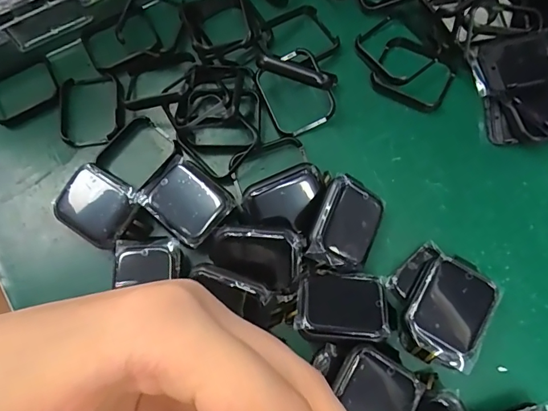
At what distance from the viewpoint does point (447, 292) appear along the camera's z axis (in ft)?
0.69

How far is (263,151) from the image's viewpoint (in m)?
0.25

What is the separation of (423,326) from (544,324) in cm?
6.9

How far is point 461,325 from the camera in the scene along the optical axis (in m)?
0.20

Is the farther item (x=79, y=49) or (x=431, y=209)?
(x=79, y=49)

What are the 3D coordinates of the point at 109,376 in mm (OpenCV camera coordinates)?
(-37, 39, 99)

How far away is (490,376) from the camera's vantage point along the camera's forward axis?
0.22 meters

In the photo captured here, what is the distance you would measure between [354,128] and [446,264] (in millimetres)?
92

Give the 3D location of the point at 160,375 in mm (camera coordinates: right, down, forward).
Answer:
(-26, 39, 101)

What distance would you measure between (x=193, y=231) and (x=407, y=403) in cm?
12.8

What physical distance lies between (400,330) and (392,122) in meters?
0.12

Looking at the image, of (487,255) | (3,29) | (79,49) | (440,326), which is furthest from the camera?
(79,49)

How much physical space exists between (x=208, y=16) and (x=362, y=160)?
134mm

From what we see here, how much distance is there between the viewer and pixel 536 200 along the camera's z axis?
0.24 meters

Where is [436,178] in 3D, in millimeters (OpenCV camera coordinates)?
(90, -15, 244)

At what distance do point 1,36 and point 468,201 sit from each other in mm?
285

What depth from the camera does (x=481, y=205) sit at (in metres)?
0.24

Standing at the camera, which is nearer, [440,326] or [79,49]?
[440,326]

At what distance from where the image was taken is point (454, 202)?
240mm

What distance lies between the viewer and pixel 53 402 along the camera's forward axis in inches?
3.72

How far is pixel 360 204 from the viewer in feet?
0.73

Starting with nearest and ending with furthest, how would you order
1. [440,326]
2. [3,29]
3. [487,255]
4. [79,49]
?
1. [440,326]
2. [487,255]
3. [3,29]
4. [79,49]

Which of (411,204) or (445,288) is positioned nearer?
(445,288)
